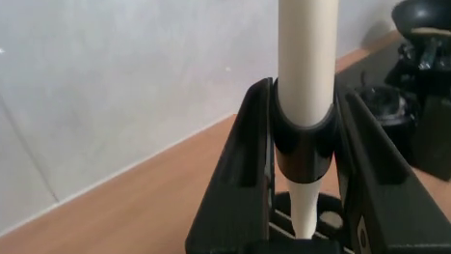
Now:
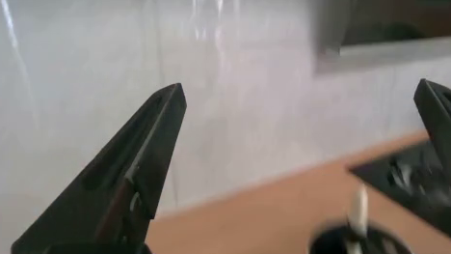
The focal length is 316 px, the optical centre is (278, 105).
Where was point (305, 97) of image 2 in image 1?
[213, 25]
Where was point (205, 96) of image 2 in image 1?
[51, 38]
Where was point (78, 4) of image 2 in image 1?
out of view
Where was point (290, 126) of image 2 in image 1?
[201, 66]
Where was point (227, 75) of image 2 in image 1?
[82, 1]
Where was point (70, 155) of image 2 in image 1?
out of view
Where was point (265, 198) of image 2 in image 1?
[183, 166]
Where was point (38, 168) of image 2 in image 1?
out of view
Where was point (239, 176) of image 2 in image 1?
[143, 144]
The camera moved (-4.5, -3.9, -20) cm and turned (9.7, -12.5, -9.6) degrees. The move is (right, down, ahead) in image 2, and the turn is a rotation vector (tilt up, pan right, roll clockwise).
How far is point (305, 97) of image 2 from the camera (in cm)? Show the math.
In image 1: (213, 25)
Lens distortion: small
With the camera's turn undone = (213, 25) rotated by (-9.7, 12.5, 9.6) degrees = (293, 77)
Parallax in y = 77 - 97 = -20 px
Pixels from centre = 77 - 105 = -28 px
Depth = (focal length * move down - pixels from centre * move ahead) / parallax = (316 * (-3.9) - (-28) * (-20)) / (-20) = (-1232.4 - 560) / (-20) = -1792.4 / (-20) = 89.6 cm
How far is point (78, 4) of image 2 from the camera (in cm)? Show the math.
In image 1: out of view, so can't triangulate
Depth ~ 54.7 cm
